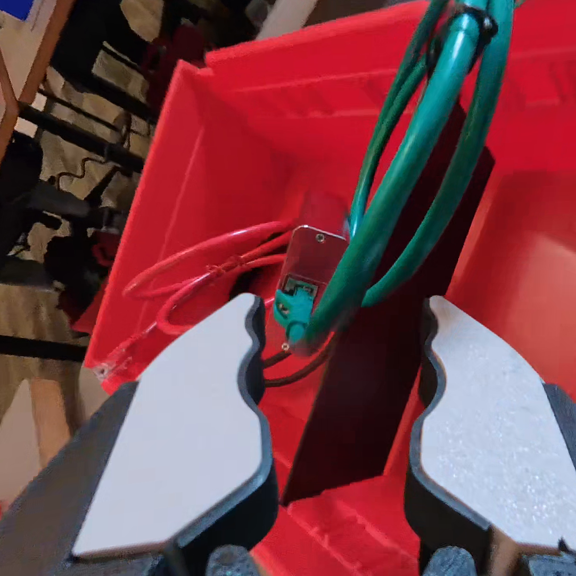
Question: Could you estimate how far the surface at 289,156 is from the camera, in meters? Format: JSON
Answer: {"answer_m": 0.348}

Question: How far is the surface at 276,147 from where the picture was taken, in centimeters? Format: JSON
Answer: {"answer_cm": 34.7}

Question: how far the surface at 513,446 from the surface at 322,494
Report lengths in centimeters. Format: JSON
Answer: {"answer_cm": 14.4}

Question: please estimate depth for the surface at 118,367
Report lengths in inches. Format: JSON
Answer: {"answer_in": 11.6}

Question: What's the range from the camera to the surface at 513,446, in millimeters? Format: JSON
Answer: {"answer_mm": 70}

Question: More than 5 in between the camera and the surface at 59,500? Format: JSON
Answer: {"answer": false}

